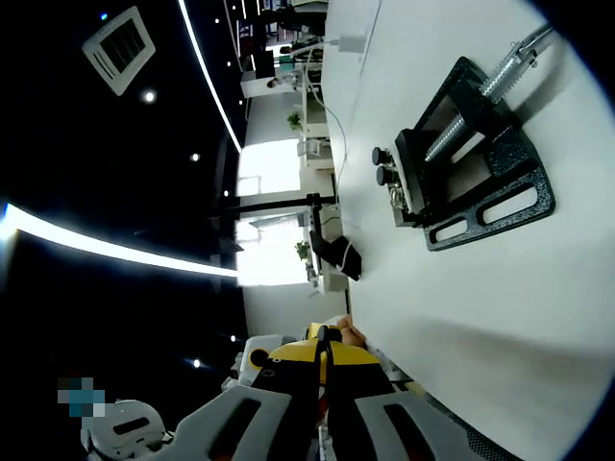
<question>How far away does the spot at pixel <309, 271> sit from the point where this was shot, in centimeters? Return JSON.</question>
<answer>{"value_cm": 361.6}</answer>
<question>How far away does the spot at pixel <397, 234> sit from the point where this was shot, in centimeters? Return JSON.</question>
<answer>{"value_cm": 29.6}</answer>
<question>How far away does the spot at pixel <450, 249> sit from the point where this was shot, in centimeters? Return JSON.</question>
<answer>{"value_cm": 17.1}</answer>
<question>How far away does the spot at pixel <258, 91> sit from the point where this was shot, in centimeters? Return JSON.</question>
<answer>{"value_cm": 429.6}</answer>
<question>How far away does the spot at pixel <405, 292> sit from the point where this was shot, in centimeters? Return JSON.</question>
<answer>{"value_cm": 27.6}</answer>
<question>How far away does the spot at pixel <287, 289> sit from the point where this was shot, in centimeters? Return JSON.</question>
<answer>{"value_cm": 432.2}</answer>
